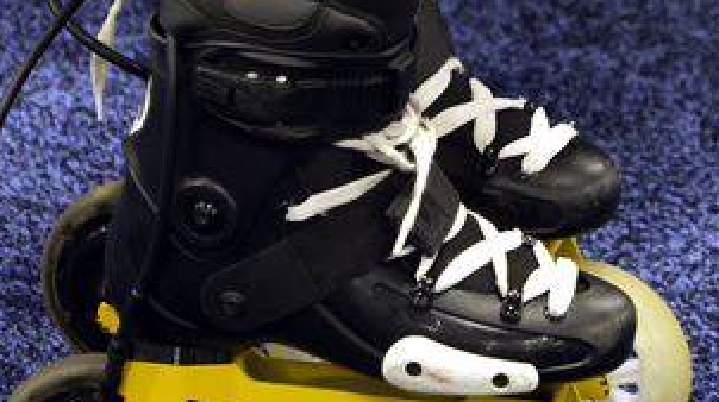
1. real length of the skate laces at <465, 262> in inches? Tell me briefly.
Around 5.5 in, longest side.
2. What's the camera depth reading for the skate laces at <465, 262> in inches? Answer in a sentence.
The depth is 41.9 in.
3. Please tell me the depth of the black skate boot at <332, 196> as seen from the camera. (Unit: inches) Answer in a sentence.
I'd estimate 40.5 in.
